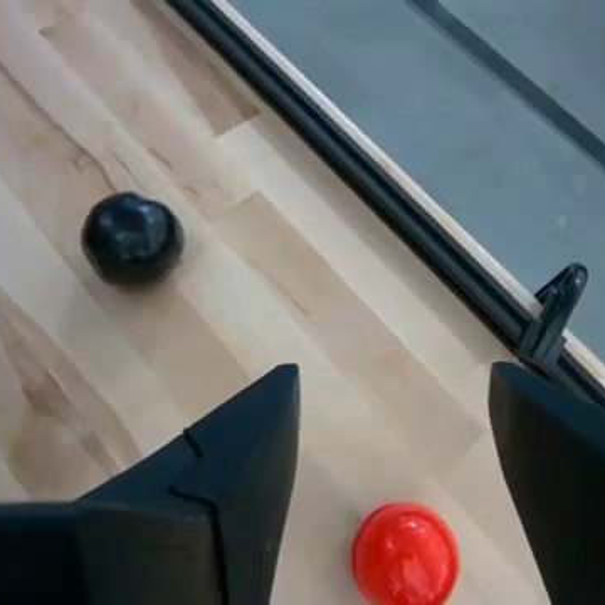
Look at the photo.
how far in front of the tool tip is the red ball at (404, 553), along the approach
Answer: 11.4 cm
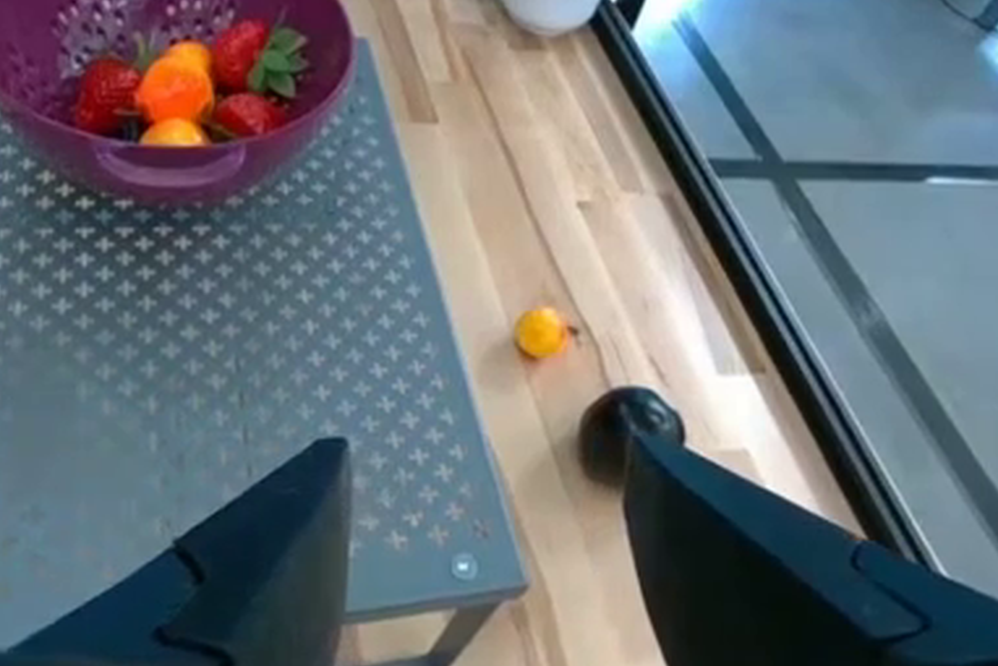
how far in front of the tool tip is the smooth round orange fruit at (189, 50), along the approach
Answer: 29.2 cm
